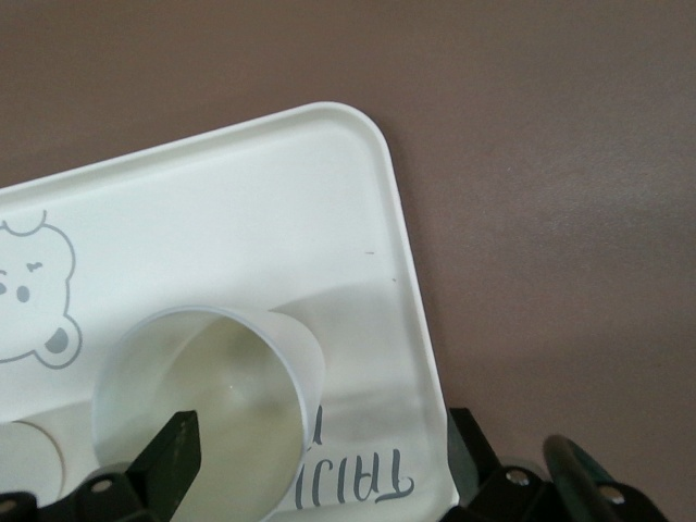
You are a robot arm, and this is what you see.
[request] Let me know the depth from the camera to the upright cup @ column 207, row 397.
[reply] 20.9 cm
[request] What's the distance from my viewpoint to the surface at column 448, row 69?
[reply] 21.2 cm
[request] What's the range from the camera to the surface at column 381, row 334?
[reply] 21.2 cm
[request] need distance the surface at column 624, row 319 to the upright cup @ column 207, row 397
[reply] 20.7 cm
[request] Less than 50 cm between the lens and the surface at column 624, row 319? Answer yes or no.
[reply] yes
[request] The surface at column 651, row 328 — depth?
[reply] 19.9 cm
